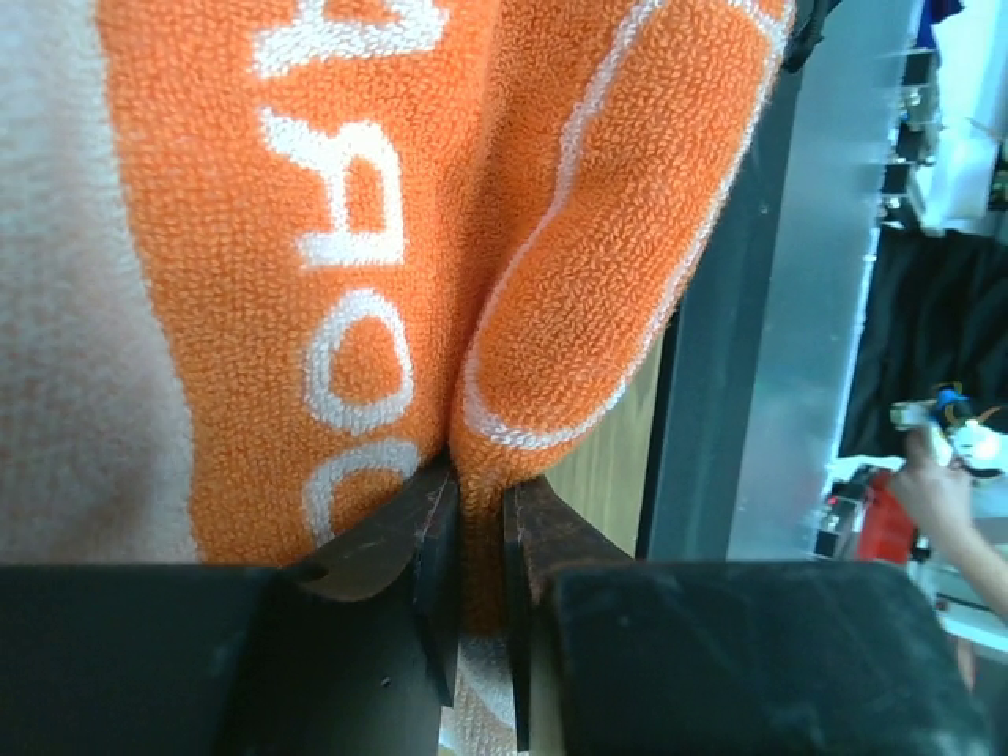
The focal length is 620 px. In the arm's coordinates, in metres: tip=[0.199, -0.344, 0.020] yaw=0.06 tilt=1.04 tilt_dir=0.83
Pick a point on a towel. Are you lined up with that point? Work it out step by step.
Towel: at (323, 243)
Going straight down, the gripper lands at: (464, 448)
Error right in the image ≈ -0.045 m
Error up in the image ≈ 0.051 m
Image right, in the arm's axes = (cos(yaw), sin(yaw)) = (cos(0.06), sin(0.06)) = (0.998, 0.060)
Image up, in the arm's axes = (-sin(yaw), cos(yaw)) = (-0.060, 0.998)
Move = error right × image right + error up × image up = -0.045 × (0.998, 0.060) + 0.051 × (-0.060, 0.998) = (-0.048, 0.048) m
New position = tip + move = (0.199, -0.344) + (-0.048, 0.048) = (0.151, -0.296) m
Distance to move = √((-0.048)² + 0.048²) = 0.068 m
Lined up (within 0.02 m)? 0.068 ≥ 0.02, so no
